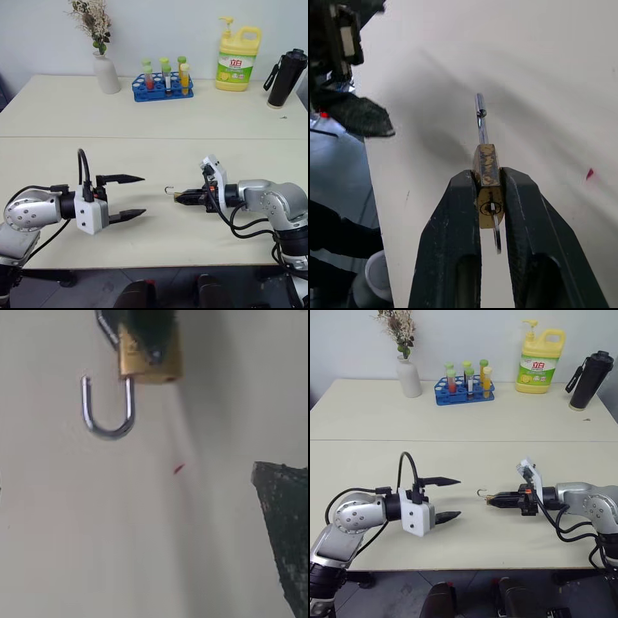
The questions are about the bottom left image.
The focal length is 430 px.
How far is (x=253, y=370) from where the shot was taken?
207 millimetres

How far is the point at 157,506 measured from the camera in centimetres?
21.9

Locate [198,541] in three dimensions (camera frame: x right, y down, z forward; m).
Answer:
(0.019, 0.035, 0.197)

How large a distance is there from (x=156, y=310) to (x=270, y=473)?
0.232 feet

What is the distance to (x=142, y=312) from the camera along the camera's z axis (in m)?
0.138

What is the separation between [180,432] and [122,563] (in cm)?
7.4

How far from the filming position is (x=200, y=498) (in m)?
0.203

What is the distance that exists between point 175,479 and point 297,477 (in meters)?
0.128

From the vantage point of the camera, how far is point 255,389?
0.665ft

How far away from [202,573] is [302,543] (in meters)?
0.108

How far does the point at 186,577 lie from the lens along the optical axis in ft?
0.638

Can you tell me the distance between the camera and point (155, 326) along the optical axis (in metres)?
0.139

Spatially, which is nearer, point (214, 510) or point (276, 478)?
point (276, 478)

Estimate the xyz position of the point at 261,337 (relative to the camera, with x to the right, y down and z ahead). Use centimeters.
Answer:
(5.1, -6.1, 21.0)

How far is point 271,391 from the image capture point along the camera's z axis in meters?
0.197

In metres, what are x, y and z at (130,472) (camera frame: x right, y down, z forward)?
(-0.014, 0.005, 0.238)

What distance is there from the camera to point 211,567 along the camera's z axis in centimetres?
18.8

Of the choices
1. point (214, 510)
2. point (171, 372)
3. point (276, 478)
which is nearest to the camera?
point (276, 478)

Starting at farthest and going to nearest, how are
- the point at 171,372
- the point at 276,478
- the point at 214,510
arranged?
the point at 214,510 > the point at 171,372 > the point at 276,478

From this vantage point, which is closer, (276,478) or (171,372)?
(276,478)

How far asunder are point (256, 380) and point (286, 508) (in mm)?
123

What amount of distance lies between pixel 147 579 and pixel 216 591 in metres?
0.038
